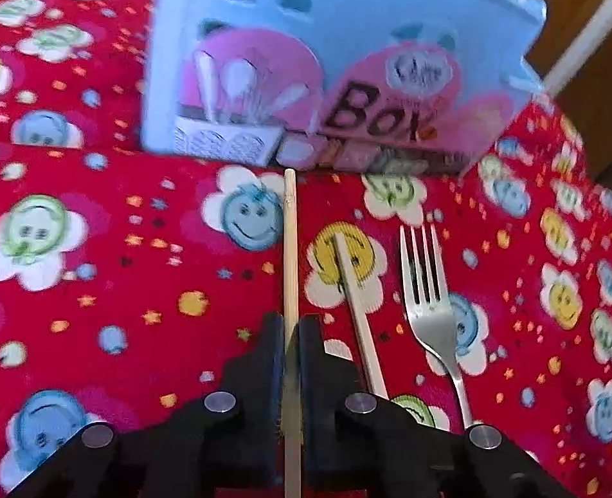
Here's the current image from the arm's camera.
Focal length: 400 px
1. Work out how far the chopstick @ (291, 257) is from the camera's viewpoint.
~14.8 cm
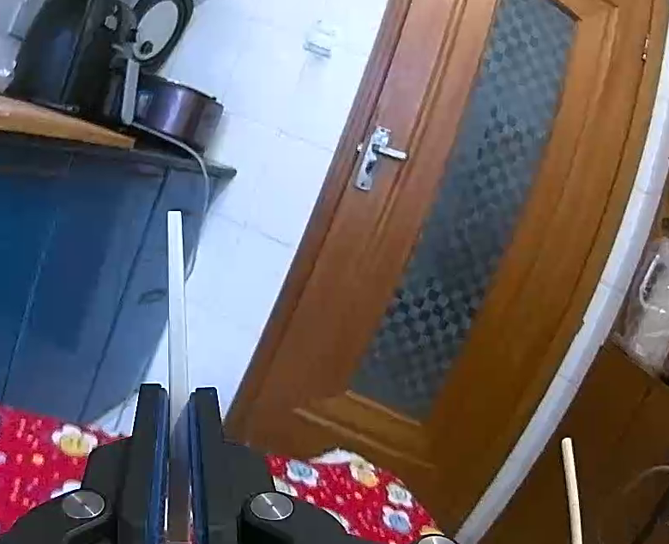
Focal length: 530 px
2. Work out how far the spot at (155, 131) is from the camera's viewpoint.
~123.3 cm
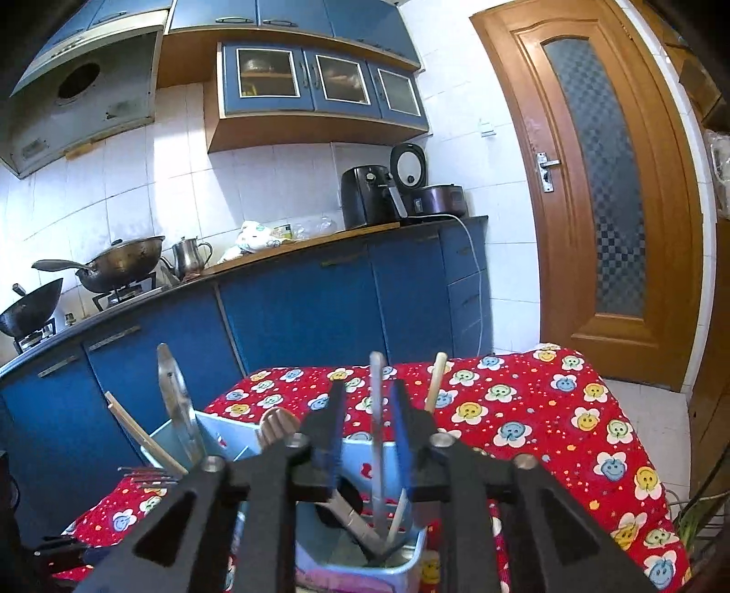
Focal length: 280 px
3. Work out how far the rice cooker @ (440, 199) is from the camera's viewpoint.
~118.6 cm
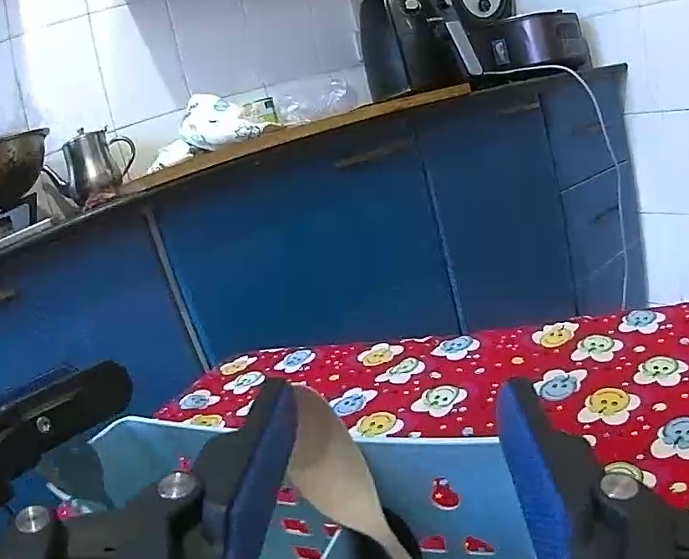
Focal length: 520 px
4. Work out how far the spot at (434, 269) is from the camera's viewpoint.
~91.5 cm
